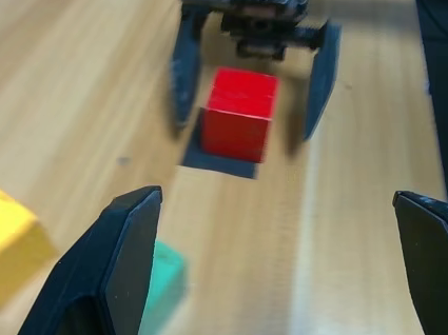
[INFO] the red block seen at column 237, row 111 breadth (mm): 38
[INFO] length estimate for the red block seen at column 237, row 111 (mm): 54
[INFO] closer to viewer the green block seen at column 168, row 277 vs the red block seen at column 237, row 111: green block
[INFO] d(the green block seen at column 168, row 277, the red block seen at column 237, row 111) (mm): 110
